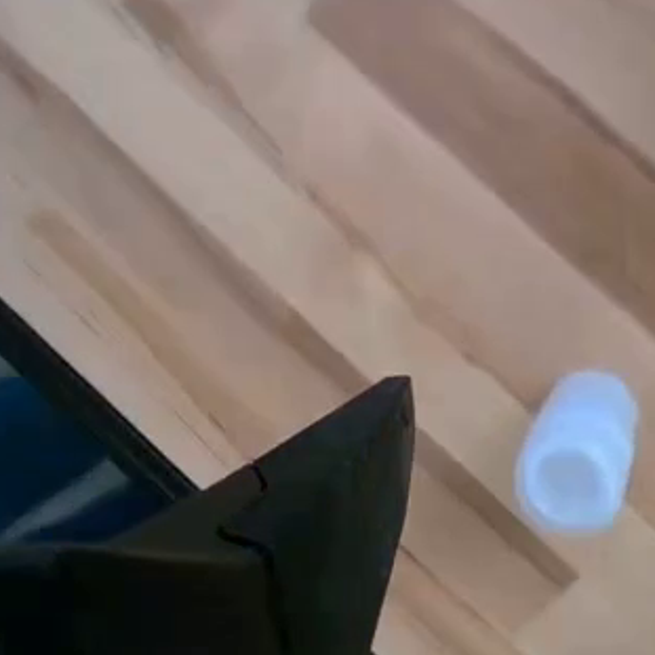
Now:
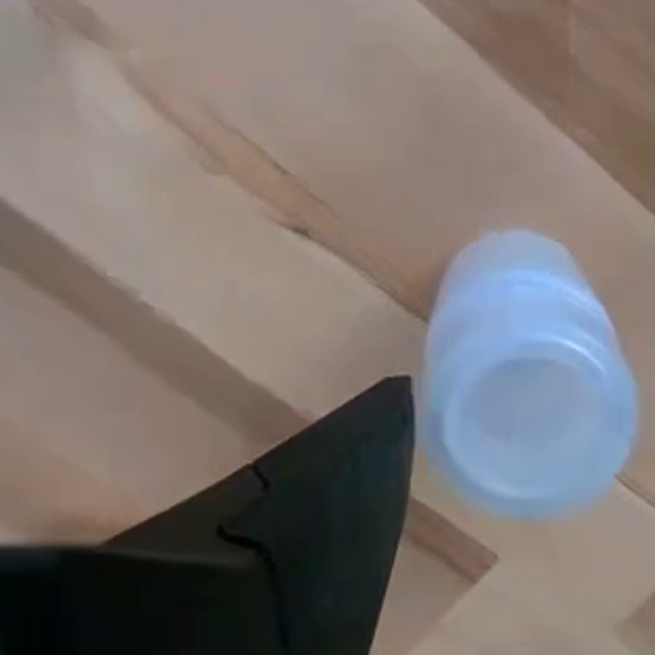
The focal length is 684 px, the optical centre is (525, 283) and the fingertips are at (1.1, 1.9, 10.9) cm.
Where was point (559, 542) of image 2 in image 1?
[619, 569]
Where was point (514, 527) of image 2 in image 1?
[590, 555]
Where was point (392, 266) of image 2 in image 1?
[522, 385]
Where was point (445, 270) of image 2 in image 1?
[552, 390]
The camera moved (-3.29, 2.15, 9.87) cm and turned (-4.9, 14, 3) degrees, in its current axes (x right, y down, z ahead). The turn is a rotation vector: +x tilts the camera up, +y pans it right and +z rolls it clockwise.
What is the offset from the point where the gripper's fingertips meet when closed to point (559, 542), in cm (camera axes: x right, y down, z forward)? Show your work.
Same point in image 1: (619, 569)
Lens distortion: small
Without the rotation = (619, 569) rotated by (4.9, -14, -3) degrees = (464, 500)
Parallax in x = 464 - 559 = -95 px
Pixels from centre = 464 - 525 = -61 px
Depth = (focal length * move right - pixels from centre * move ahead) / parallax = (684 * (-3.29) - (-61) * 9.87) / (-95) = (-2250.36 - (-602.07)) / (-95) = -1648.29 / (-95) = 17.4 cm
Right of the camera = (x - centre x) * depth / focal length = (559 - 525) * 17.4 / 684 = 0.9 cm
Down from the camera = (y - centre y) * depth / focal length = (542 - 283) * 17.4 / 684 = 6.6 cm
From the fingertips = (right, down, depth) - fingertips = (0.9, 6.6, 17.4) - (1.1, 1.9, 10.9) = (-0.2, 4.7, 6.5) cm
Would the fingertips close on that exact spot? no
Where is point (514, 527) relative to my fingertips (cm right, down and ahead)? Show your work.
Same point in image 1: (590, 555)
Lens distortion: small
Without the rotation = (590, 555) rotated by (4.9, -14, -3) degrees = (435, 491)
Parallax in x = 435 - 514 = -79 px
Pixels from centre = 435 - 525 = -90 px
Depth = (focal length * move right - pixels from centre * move ahead) / parallax = (684 * (-3.29) - (-90) * 9.87) / (-79) = (-2250.36 - (-888.3)) / (-79) = -1362.06 / (-79) = 17.2 cm
Right of the camera = (x - centre x) * depth / focal length = (514 - 525) * 17.2 / 684 = -0.3 cm
Down from the camera = (y - centre y) * depth / focal length = (527 - 283) * 17.2 / 684 = 6.1 cm
From the fingertips = (right, down, depth) - fingertips = (-0.3, 6.1, 17.2) - (1.1, 1.9, 10.9) = (-1.4, 4.2, 6.3) cm
Would the fingertips close on that exact spot? no
